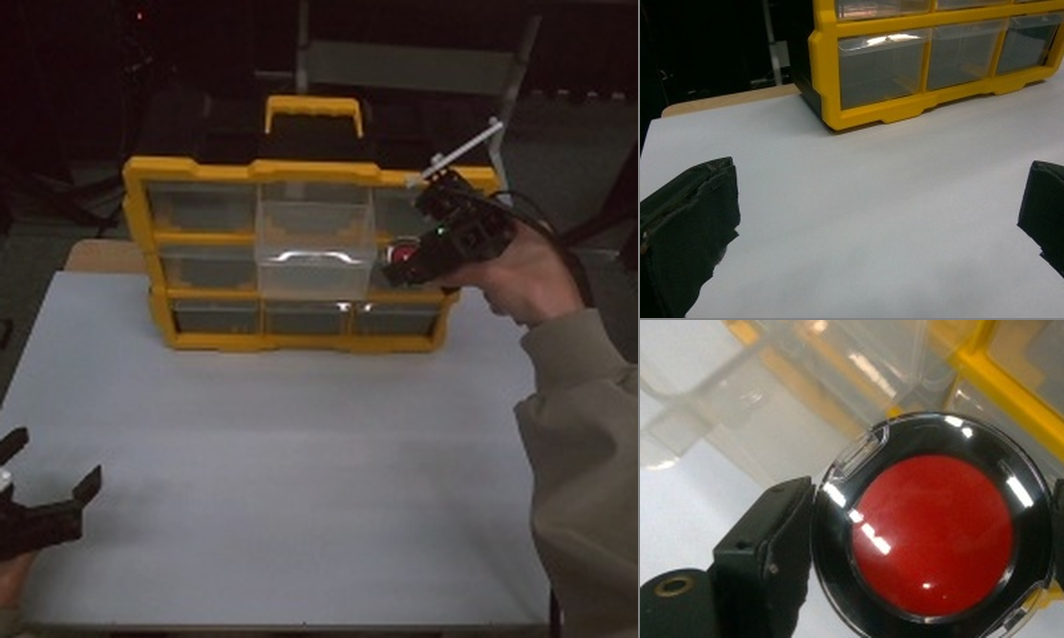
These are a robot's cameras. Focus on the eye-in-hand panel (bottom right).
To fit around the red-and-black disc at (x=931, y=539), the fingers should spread 5.5 cm.
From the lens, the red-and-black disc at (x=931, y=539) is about 8.7 cm away.
